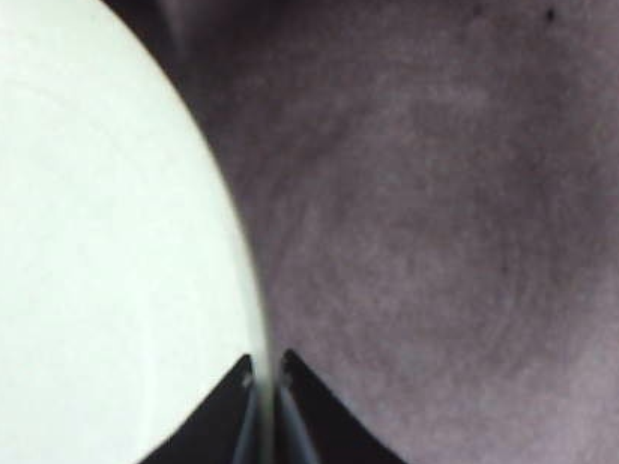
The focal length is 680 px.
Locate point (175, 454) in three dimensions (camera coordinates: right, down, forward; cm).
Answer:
(-1.8, 3.0, 9.0)

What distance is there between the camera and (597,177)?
0.22 metres

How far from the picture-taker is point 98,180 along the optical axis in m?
0.16

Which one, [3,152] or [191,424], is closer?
[191,424]

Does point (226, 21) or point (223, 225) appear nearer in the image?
point (223, 225)

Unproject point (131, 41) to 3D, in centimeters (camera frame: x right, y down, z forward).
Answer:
(-4.0, -4.3, 15.2)

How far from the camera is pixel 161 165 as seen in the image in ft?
0.49

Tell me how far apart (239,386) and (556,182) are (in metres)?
0.15

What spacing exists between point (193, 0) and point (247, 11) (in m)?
0.03

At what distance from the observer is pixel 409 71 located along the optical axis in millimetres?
248

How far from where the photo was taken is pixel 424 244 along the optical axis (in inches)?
9.44

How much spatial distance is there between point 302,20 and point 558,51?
3.81 inches

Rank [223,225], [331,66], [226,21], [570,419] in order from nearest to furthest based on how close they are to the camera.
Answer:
[223,225], [570,419], [331,66], [226,21]

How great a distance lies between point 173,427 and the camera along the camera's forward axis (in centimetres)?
15.1

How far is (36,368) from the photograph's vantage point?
17.1 centimetres

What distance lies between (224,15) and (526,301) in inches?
6.61

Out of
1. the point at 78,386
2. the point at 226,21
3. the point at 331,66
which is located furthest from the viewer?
the point at 226,21

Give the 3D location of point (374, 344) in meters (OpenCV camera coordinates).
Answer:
(0.023, 0.041, 0.244)

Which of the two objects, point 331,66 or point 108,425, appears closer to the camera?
point 108,425

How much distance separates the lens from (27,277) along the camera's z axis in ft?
0.56

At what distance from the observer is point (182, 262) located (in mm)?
150

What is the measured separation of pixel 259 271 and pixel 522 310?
10.0 cm

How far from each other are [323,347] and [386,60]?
0.11 meters
